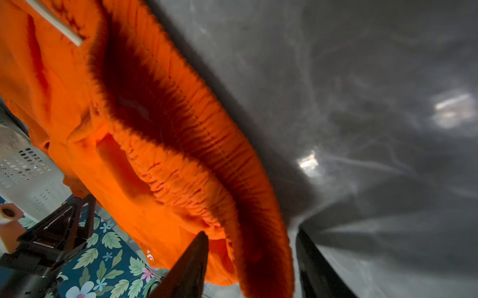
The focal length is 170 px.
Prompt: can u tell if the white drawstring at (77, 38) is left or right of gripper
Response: left

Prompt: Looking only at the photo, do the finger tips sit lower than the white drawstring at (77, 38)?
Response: yes

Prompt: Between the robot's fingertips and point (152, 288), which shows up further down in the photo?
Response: point (152, 288)

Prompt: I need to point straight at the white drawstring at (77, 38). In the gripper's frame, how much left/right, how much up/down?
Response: left by 8.0 cm, then up by 9.4 cm

